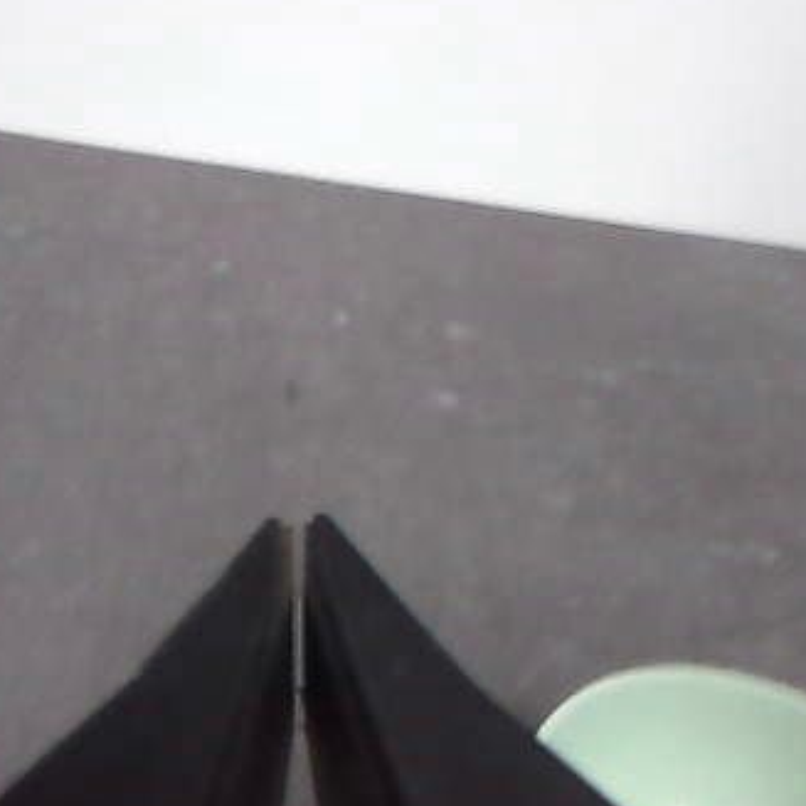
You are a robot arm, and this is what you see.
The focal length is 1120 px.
can u tell if the green bowl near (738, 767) is left or right of gripper
Answer: right
tell me up or down in the wrist image to point at the green bowl
Answer: down
